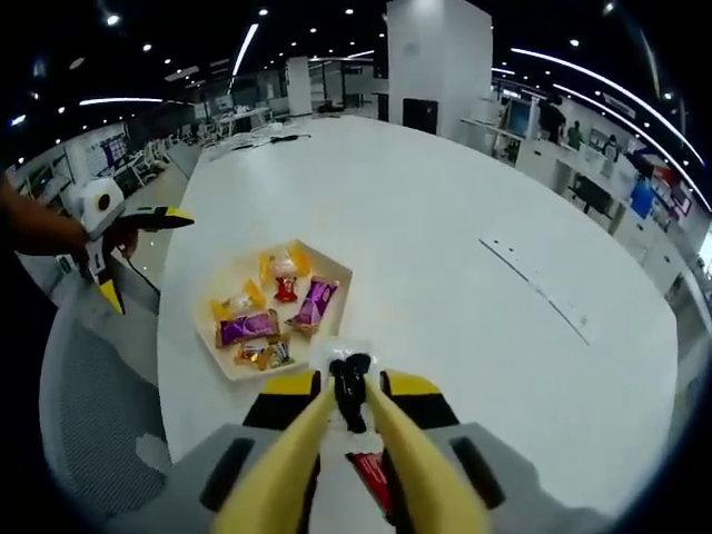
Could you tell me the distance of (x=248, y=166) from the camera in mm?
755

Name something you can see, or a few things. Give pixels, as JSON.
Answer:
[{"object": "red wrapper", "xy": [373, 478]}]

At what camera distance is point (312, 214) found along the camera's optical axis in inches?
18.51

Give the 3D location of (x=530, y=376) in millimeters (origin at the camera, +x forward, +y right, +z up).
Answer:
(207, 221, -134)

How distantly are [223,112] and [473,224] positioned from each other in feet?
21.240

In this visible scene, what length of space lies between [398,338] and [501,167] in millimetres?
856

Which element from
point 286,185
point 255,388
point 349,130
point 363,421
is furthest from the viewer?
point 349,130

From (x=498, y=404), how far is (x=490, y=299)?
155mm

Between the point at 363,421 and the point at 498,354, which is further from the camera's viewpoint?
the point at 498,354

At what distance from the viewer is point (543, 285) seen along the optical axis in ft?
1.006

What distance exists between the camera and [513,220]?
0.447m

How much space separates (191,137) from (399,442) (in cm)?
682.6

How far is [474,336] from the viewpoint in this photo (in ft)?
0.850

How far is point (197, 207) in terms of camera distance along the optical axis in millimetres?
547

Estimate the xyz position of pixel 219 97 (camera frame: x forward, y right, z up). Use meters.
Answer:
(3.962, -3.319, 4.309)

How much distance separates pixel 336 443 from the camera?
18.2cm

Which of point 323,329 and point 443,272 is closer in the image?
point 323,329

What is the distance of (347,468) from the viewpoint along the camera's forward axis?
0.162 metres
